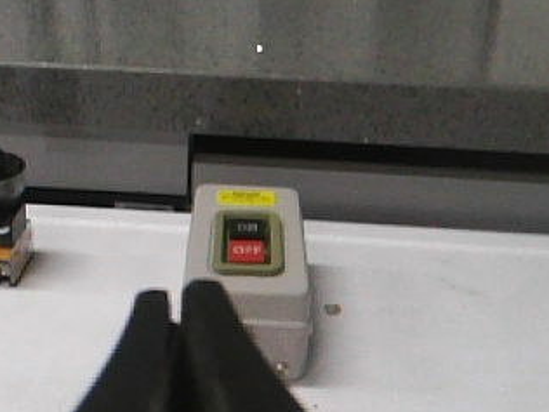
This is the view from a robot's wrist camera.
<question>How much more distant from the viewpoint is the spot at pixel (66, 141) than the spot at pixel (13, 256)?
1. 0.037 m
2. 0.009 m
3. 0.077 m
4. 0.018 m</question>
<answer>3</answer>
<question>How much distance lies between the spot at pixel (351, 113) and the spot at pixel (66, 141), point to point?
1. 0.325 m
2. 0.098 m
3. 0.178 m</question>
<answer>3</answer>
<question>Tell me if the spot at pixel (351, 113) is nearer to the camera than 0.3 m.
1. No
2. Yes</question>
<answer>1</answer>
